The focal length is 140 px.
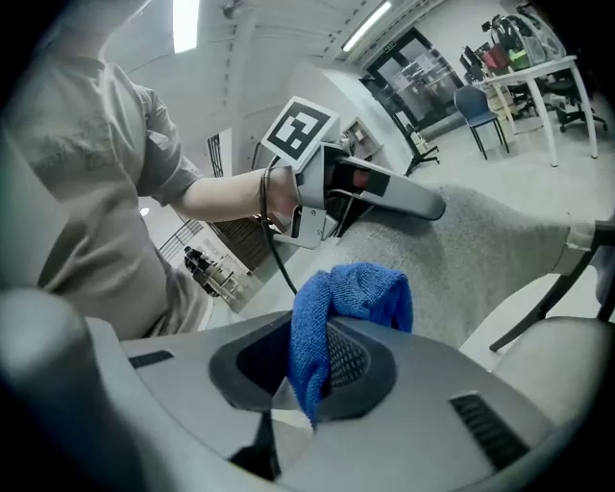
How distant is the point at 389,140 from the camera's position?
210.5 cm

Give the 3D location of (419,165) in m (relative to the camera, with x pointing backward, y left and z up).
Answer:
(-2.129, -2.093, 1.421)

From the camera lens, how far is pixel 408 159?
2323 millimetres

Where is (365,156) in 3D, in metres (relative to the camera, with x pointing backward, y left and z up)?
(-2.261, -1.039, 1.522)

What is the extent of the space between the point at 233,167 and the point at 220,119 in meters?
1.76

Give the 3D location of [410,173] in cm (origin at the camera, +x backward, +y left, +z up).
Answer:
(-220.6, -191.4, 126.5)

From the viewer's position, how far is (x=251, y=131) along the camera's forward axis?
2.86 metres

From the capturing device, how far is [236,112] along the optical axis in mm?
1856

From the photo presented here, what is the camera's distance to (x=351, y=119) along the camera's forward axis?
1.99 meters

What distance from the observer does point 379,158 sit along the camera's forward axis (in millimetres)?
2028

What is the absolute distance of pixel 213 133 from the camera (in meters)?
1.89

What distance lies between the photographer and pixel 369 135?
197.0 centimetres

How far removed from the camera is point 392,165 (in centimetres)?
208.6
